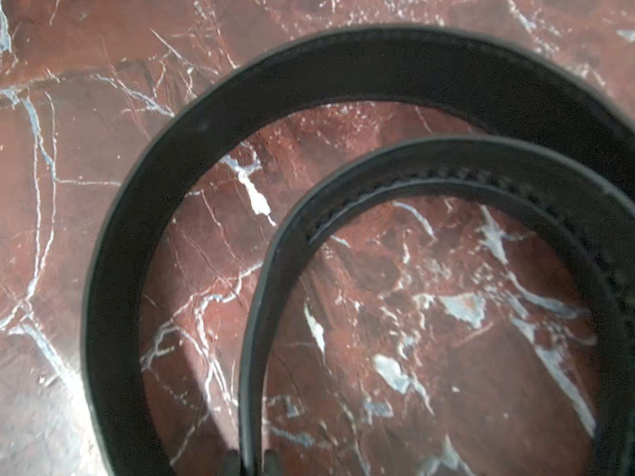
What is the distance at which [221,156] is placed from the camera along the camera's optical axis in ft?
0.49

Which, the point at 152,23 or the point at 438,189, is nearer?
the point at 438,189

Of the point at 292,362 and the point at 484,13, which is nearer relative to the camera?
the point at 292,362

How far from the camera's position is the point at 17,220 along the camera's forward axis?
0.14 meters

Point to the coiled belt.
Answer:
(117, 287)

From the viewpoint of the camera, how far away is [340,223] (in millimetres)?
140

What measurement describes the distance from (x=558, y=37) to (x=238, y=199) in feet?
0.44

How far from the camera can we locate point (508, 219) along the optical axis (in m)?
0.14

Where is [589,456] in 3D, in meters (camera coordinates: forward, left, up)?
(0.122, -0.077, -0.060)

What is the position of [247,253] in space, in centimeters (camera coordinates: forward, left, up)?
(13.8, 2.8, -0.6)

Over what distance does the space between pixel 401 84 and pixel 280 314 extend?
9.1 centimetres

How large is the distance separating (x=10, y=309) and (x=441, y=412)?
0.540 ft

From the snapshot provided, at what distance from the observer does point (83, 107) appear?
0.16m

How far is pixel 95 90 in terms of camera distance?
16.0cm

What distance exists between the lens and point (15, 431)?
116mm

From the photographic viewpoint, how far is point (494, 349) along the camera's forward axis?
0.427 ft

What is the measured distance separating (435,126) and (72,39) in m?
0.17
